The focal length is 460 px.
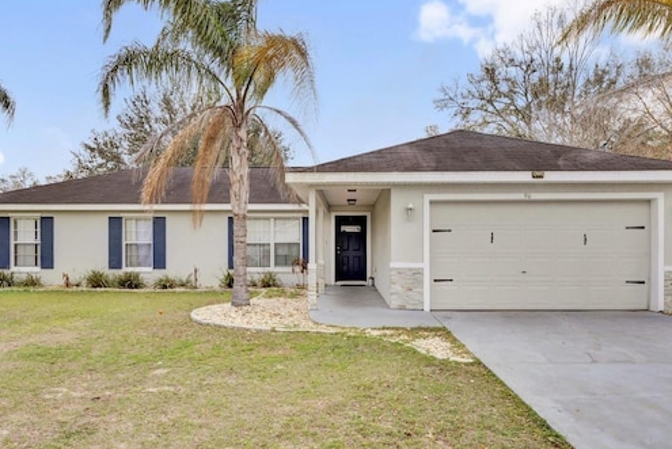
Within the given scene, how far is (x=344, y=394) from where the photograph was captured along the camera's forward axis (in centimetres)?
445

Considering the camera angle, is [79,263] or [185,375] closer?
[185,375]

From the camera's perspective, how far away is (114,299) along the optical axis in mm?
11508

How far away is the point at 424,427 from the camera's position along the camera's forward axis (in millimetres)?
3624

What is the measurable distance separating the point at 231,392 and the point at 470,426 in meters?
2.33

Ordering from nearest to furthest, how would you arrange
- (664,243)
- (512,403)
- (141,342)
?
1. (512,403)
2. (141,342)
3. (664,243)

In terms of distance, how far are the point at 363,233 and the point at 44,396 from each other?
10181 millimetres

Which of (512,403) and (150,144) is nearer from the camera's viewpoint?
(512,403)

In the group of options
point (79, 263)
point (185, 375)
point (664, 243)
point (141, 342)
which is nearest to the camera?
point (185, 375)

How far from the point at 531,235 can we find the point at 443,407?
563 centimetres

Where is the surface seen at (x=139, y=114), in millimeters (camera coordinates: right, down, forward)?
(-11969, -6715, 28314)

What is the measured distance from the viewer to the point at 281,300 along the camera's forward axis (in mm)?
10600

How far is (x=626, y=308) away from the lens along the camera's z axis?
8567mm

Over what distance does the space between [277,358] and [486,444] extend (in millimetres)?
3106

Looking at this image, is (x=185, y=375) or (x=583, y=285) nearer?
(x=185, y=375)

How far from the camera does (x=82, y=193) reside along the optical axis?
1458 cm

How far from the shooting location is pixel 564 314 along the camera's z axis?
27.3 feet

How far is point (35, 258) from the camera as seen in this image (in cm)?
1429

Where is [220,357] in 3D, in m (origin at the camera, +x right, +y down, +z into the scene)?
(-1.48, 1.71, 5.96)

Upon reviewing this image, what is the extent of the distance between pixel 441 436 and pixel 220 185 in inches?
517

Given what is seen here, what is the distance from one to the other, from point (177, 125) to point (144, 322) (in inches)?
147

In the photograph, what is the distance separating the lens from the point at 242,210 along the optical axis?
29.2 ft

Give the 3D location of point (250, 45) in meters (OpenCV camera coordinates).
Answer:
(-1.53, -3.23, 8.27)
